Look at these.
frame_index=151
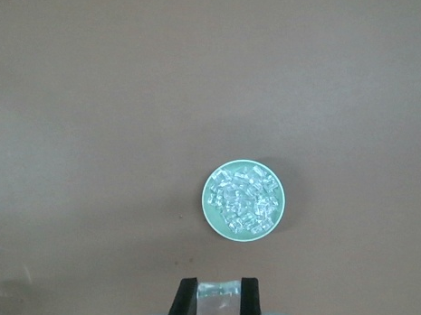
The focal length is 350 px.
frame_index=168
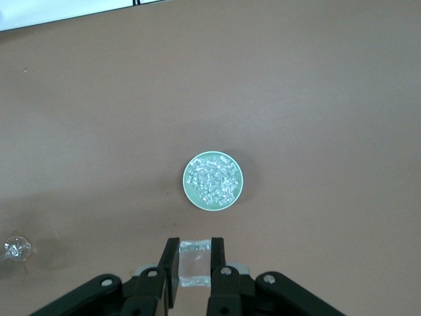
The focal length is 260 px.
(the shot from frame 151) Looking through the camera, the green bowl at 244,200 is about 57.8 cm away.
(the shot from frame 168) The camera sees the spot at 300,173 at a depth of 60.8 cm.
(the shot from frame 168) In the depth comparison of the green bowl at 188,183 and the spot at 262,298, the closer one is the spot at 262,298.
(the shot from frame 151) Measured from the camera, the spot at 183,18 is 61.6 cm away.
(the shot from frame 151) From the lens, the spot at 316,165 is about 59.5 cm away.
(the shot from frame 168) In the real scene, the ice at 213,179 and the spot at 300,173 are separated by 21.2 cm, point to point.
